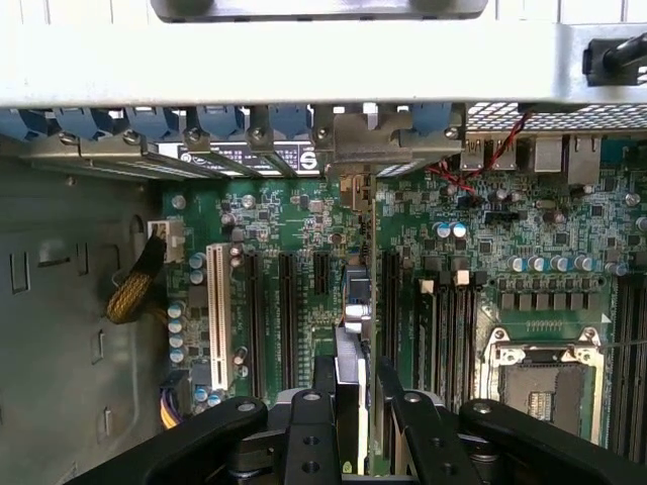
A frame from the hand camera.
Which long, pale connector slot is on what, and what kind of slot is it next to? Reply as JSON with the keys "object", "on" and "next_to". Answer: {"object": "long cream-coloured slot", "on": "green circuit board", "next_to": "long black slot"}
Which is closest to the camera between the motherboard at pixel (485, 253) and the point at (564, 149)? Reply in plain English. Answer: It's the point at (564, 149).
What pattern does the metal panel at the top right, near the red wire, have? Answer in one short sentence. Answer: It has a mesh pattern of many small holes.
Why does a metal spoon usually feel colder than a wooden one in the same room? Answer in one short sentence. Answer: Metal conducts heat away from your hand faster than wood does.
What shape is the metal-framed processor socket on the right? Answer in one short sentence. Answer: The socket is roughly rectangular.
